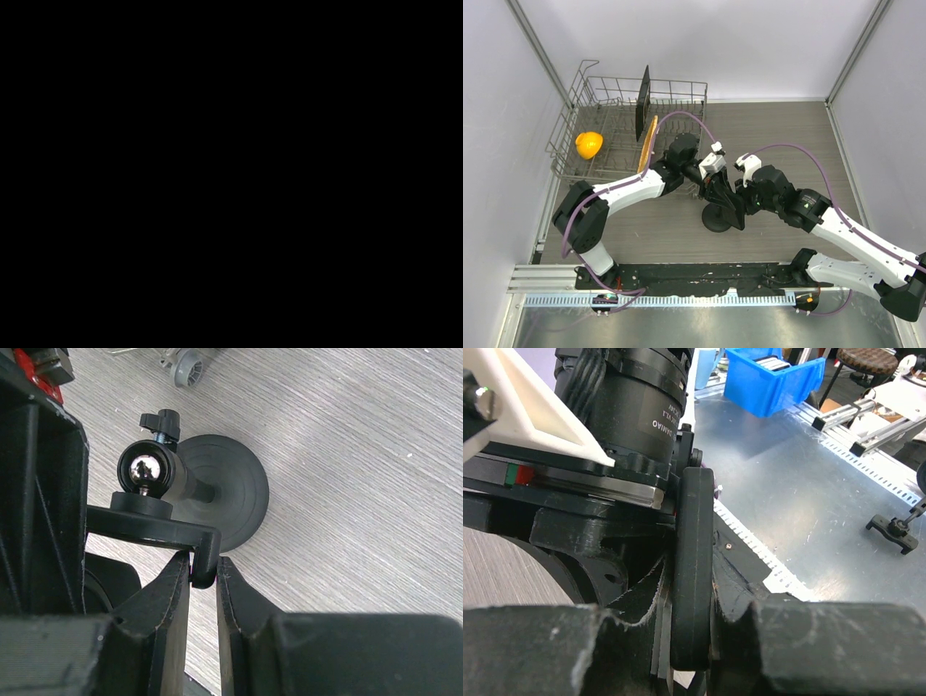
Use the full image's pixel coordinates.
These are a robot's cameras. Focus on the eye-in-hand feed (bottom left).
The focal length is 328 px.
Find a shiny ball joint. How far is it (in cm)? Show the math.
Pixel: (145, 468)
Edges: (135, 484), (154, 457)
Span in pixels = √((154 - 135)² + (484 - 457)²) = 33 px
Real span ≈ 1.4 cm
Depth = focal length · real span / span in pixels = 328 · 1.4 / 33 = 13.9 cm
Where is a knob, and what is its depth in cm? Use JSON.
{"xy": [161, 422], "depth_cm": 14.6}
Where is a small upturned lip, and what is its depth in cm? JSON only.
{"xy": [206, 559], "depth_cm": 12.6}
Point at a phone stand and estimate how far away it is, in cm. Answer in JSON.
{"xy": [228, 502], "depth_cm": 30.4}
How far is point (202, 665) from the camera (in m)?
0.324
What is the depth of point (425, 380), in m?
0.284
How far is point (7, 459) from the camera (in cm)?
7.1
